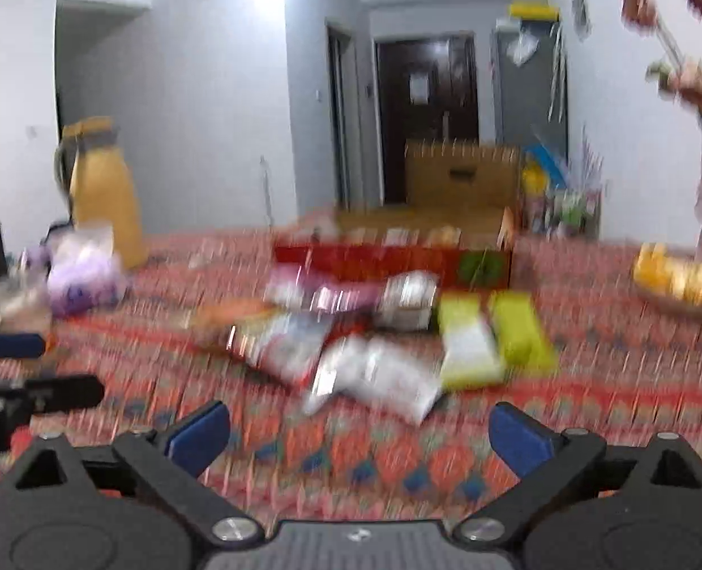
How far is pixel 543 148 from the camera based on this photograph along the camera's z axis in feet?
8.121

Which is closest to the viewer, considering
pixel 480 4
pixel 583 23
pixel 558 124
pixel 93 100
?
pixel 583 23

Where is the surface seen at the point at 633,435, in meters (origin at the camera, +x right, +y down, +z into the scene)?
(0.210, 0.109, 0.247)

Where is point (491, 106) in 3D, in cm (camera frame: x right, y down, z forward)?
(158.6, -206.4, 431.9)

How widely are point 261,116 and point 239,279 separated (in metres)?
2.650

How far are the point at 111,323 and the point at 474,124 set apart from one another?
471.5 cm

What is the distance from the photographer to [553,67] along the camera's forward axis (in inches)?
100.09

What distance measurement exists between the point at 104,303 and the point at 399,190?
184.02 inches

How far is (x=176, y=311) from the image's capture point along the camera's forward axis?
53.9cm

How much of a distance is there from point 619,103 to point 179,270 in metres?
1.792

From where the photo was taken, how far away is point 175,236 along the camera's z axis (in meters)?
1.008

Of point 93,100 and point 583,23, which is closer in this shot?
point 583,23

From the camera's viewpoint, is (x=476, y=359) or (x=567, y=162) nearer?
(x=476, y=359)

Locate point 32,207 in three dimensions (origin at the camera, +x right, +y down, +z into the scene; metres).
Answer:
(-2.136, -0.549, 2.200)

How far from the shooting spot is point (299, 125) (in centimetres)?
302.1

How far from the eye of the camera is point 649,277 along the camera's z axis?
45.8 centimetres

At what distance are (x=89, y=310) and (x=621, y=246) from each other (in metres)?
0.947

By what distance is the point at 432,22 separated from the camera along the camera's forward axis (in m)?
4.116

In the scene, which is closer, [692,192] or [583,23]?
[692,192]

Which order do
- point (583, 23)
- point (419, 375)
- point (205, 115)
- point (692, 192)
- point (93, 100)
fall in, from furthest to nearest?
point (93, 100) > point (205, 115) > point (583, 23) > point (692, 192) > point (419, 375)

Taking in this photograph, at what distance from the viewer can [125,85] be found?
3.192 m

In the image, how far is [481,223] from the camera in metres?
0.700

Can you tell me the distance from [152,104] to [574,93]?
3345 millimetres
